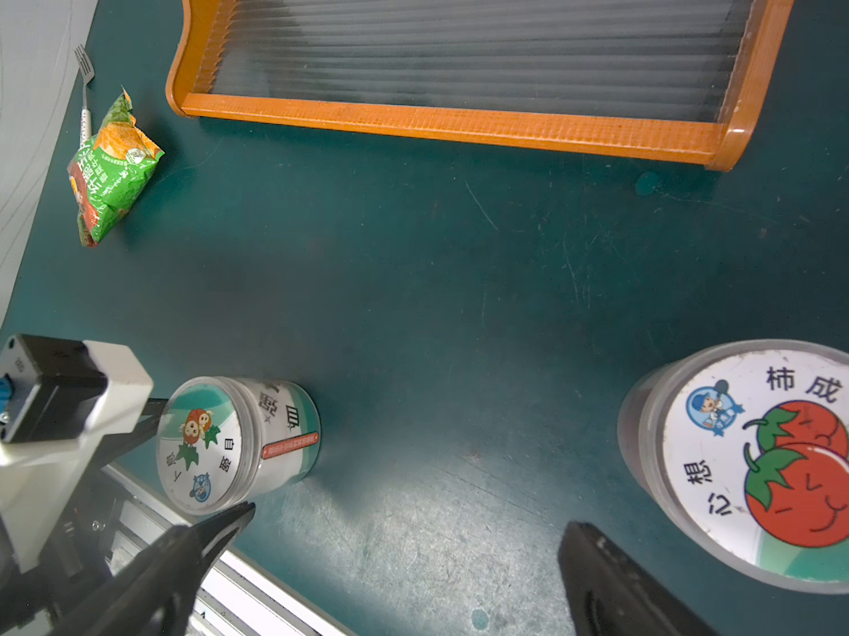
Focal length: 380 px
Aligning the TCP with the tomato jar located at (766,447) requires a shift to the right.
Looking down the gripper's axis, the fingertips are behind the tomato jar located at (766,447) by 50 millimeters.
